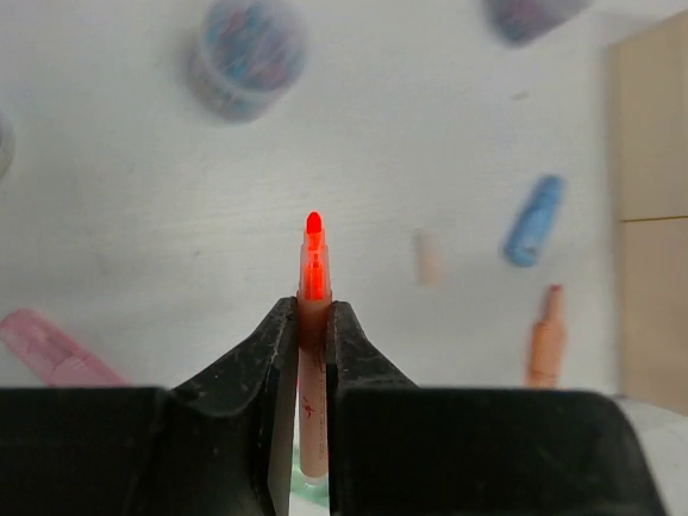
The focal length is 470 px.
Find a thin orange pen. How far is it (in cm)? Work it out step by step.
Position in the image: (549, 334)
Edge pixels: (532, 334), (566, 340)
Size in pixels = √((566 - 532)² + (340 - 334)²) = 35 px
True size ≈ 2.9 cm
Distance = focal length · true size / size in pixels = 470 · 2.9 / 35 = 38.9 cm
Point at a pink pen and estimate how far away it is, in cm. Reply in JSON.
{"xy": [47, 349], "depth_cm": 24.7}
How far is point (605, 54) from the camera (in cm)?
40.8
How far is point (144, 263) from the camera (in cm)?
27.3
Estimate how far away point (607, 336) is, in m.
0.422
